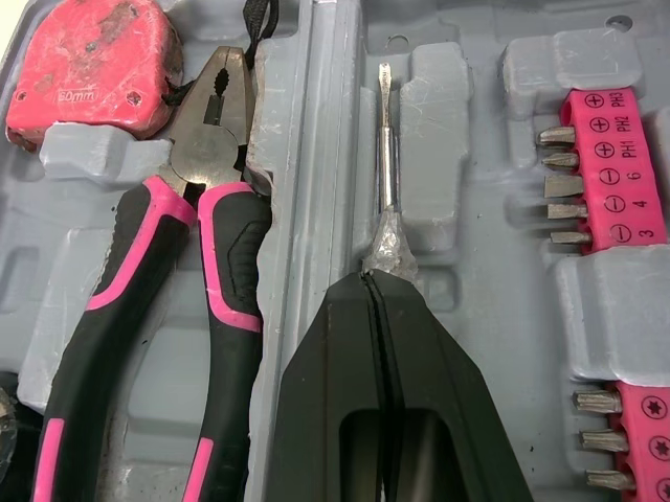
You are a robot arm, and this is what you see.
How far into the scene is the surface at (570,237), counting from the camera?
Looks like 10.0 centimeters.
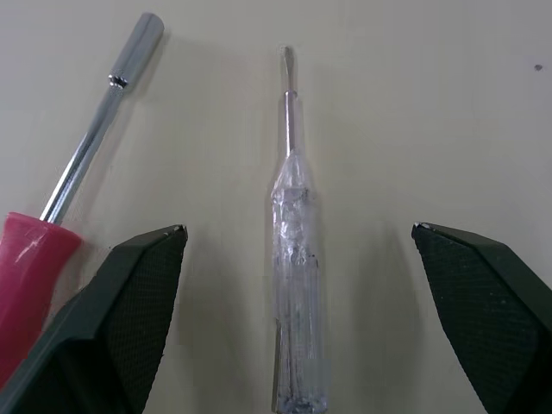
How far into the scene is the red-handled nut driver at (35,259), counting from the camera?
Looks like 9.8 centimeters.
